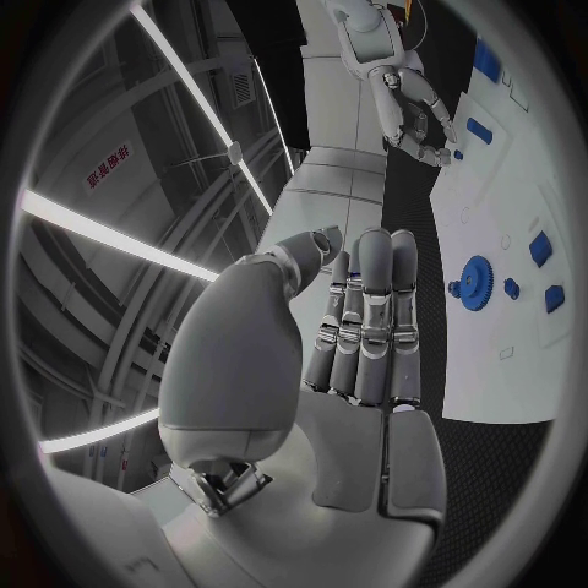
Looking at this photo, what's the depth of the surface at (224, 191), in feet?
about 6.7 ft
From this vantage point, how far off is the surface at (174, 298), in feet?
about 6.0 ft
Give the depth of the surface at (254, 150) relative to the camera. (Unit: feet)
about 9.3 ft
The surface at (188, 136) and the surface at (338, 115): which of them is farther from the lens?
the surface at (188, 136)
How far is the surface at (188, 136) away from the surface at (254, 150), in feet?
about 4.7 ft
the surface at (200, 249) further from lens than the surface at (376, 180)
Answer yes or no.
yes
